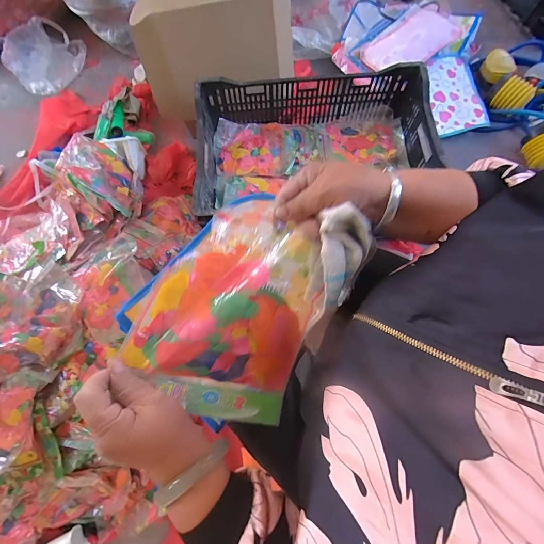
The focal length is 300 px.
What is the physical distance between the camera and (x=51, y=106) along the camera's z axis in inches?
41.72

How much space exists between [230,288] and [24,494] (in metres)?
0.82

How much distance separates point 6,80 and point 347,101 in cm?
132.2

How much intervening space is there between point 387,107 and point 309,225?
772 mm

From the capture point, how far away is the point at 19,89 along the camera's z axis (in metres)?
1.16

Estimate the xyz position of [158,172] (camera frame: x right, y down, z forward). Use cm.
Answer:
(-35.5, -31.1, 92.9)

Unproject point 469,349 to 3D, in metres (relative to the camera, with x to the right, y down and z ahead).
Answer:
(0.119, 0.047, 0.179)

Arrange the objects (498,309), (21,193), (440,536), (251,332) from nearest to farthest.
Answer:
(440,536)
(498,309)
(251,332)
(21,193)

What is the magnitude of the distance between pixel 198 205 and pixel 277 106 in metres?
0.43

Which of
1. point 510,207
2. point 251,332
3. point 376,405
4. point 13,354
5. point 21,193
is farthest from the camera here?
point 21,193

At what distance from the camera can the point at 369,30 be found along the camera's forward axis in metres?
1.07

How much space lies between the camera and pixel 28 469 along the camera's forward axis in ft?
2.20

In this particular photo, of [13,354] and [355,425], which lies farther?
[13,354]

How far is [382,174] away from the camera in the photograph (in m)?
0.29

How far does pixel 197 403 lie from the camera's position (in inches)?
11.90

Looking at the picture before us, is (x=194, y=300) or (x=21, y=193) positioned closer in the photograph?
(x=194, y=300)

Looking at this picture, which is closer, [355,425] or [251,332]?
[355,425]

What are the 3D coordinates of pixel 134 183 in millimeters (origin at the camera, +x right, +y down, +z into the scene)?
(-418, -269, 901)

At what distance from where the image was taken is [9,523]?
67.3 cm

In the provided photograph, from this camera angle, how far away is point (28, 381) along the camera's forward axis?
68.9cm

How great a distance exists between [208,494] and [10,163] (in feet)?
4.26

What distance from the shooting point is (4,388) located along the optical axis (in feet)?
2.26

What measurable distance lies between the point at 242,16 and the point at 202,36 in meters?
0.12
